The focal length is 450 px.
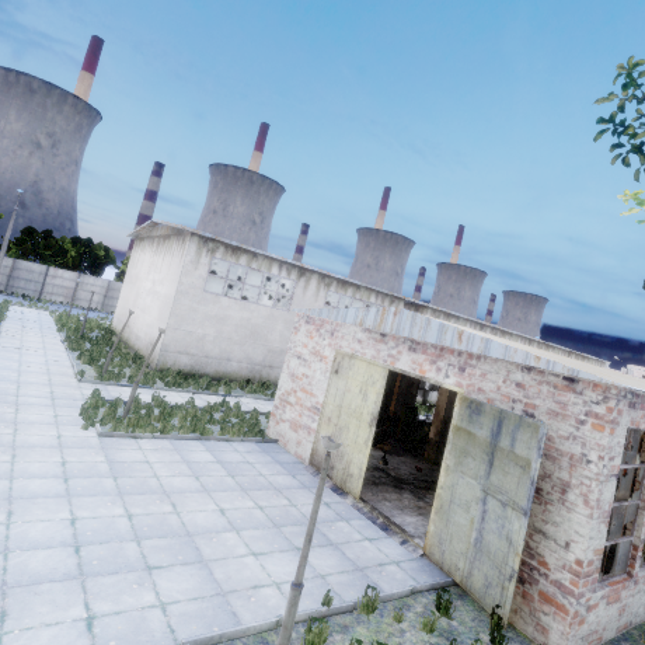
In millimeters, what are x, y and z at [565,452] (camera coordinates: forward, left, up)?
(8380, -4763, -2532)

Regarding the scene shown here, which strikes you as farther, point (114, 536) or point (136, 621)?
point (114, 536)

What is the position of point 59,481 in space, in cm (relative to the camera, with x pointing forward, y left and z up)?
(1111, 584, -357)

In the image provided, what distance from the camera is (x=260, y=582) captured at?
8.65m

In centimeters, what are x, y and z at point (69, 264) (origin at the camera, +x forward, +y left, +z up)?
(5566, 2895, 688)

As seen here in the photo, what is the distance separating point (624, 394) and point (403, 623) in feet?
19.1

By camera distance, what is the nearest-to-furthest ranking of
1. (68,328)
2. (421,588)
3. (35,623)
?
(35,623) < (421,588) < (68,328)

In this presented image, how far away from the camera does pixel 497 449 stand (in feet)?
30.5

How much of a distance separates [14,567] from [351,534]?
259 inches

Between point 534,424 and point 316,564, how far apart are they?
5320mm

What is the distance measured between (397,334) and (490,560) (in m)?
5.97

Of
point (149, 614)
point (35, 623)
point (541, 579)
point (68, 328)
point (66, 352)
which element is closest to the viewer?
point (35, 623)

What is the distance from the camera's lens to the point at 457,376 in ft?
35.9

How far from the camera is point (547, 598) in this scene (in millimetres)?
8228

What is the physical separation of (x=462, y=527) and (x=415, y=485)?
5.89m

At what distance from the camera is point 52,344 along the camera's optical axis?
27.8 metres

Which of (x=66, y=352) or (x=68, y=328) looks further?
(x=68, y=328)

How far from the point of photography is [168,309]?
85.1 feet

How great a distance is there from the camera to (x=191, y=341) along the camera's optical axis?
86.5ft

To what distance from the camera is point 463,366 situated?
1085 centimetres

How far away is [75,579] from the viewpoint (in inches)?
310

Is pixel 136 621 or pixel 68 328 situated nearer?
pixel 136 621

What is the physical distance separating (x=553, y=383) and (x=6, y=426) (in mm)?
14419
